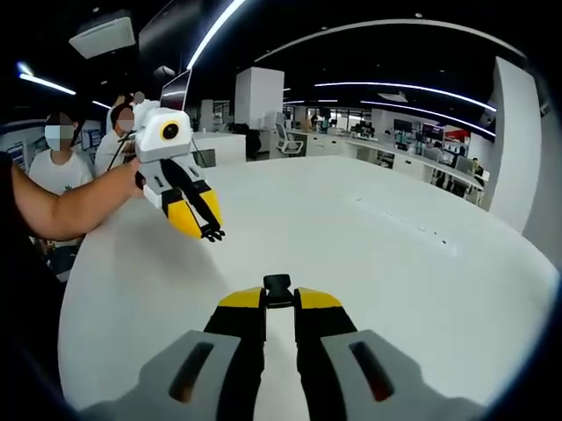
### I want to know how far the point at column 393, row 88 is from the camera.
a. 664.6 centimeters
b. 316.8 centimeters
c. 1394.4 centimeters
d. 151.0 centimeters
b

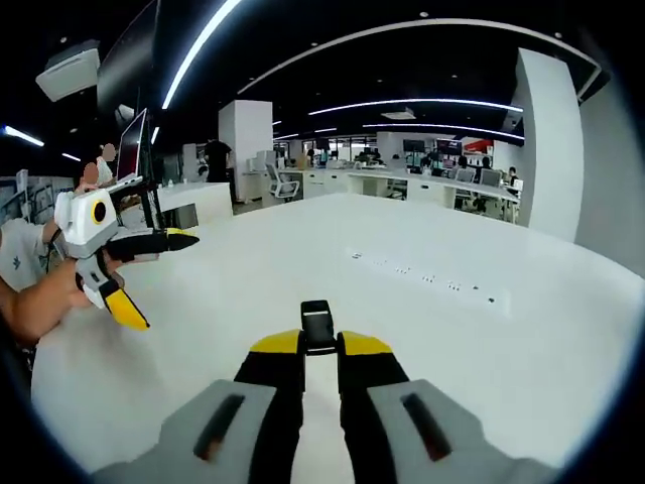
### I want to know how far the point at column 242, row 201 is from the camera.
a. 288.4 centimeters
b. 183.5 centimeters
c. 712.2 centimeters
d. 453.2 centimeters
d

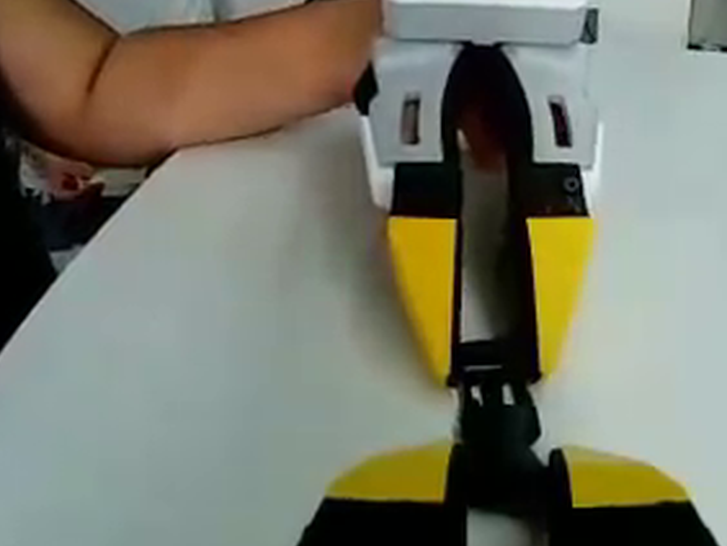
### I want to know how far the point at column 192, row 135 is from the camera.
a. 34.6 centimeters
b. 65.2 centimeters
a

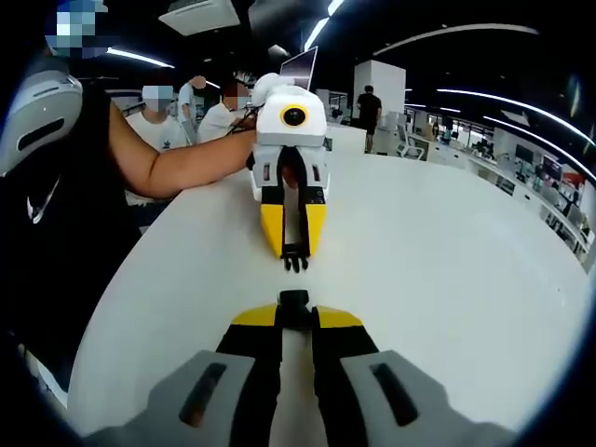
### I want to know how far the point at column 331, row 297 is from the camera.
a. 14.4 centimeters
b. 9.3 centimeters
a

